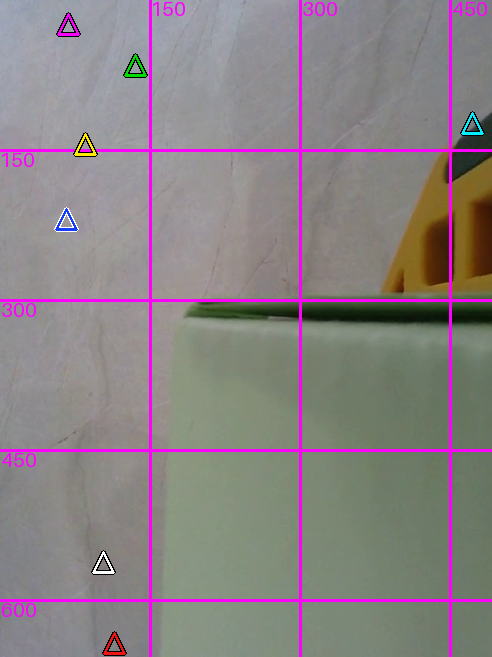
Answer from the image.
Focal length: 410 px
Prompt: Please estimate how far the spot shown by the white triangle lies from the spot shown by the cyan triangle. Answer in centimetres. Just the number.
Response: 23.8

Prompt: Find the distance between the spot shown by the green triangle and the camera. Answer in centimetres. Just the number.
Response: 19.8

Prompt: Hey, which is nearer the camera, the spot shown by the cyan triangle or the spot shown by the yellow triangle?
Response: spot shown by the cyan triangle

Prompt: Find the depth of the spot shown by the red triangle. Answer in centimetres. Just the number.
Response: 19.6

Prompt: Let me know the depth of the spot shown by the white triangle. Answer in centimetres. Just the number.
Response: 20.2

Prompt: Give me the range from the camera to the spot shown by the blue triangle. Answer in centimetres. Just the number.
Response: 22.4

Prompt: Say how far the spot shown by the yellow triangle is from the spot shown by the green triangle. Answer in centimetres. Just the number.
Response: 4.7

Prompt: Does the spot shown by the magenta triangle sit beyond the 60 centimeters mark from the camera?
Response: Nope

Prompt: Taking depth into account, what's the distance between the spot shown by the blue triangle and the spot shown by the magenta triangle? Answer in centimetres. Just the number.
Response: 10.8

